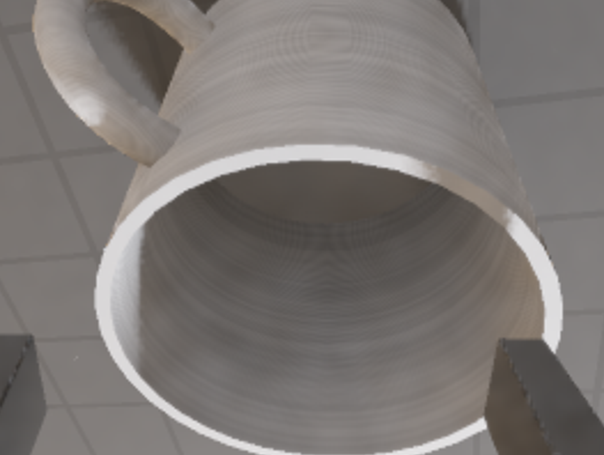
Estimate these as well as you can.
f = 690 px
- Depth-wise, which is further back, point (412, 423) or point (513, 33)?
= point (513, 33)
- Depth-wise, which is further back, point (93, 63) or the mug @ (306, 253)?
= mug @ (306, 253)
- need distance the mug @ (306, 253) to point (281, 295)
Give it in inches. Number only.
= 0.8
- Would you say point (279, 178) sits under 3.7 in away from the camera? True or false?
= False.
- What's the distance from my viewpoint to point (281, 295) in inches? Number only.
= 8.1
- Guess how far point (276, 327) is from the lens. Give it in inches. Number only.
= 7.7
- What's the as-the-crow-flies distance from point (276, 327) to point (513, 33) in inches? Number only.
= 4.1
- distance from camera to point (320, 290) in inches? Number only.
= 8.2
